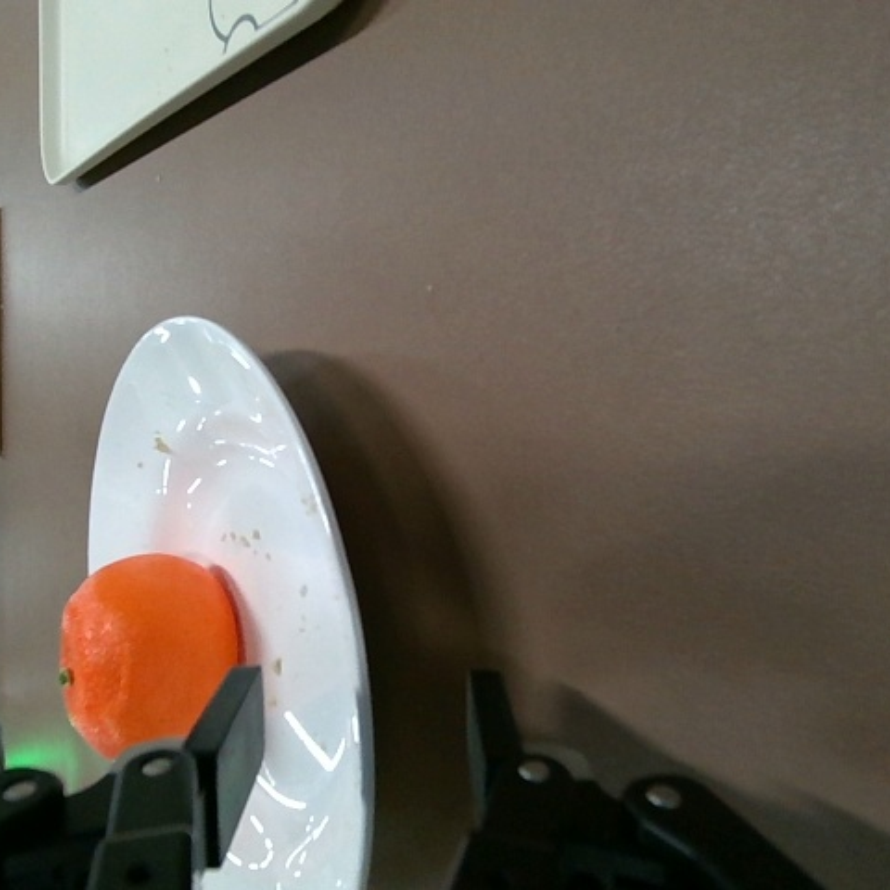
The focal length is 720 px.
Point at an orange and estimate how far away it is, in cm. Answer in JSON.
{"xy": [152, 631], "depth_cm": 25.1}
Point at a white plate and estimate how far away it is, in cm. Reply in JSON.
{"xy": [206, 477], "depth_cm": 28.3}
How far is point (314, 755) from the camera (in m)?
0.231
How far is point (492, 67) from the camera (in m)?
0.170
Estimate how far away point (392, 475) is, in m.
0.205
